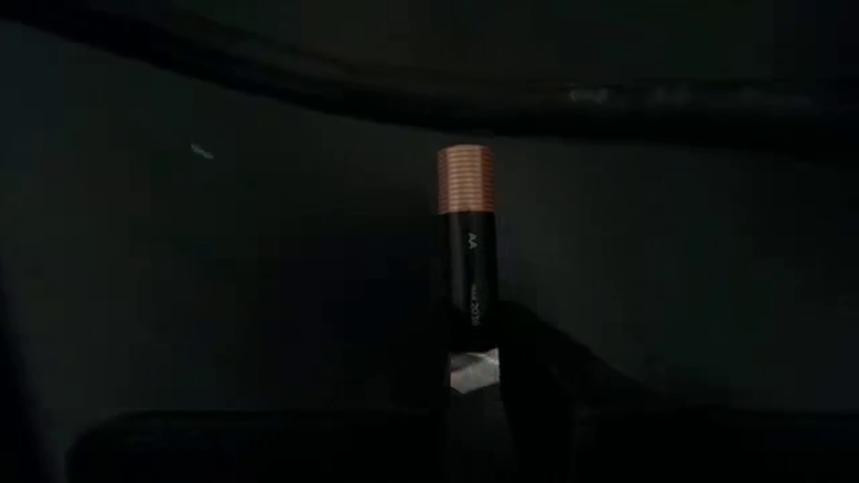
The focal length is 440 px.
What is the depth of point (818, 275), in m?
0.169
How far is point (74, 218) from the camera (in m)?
0.146
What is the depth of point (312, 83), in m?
0.153
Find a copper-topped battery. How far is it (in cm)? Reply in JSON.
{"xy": [466, 181], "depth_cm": 10.7}
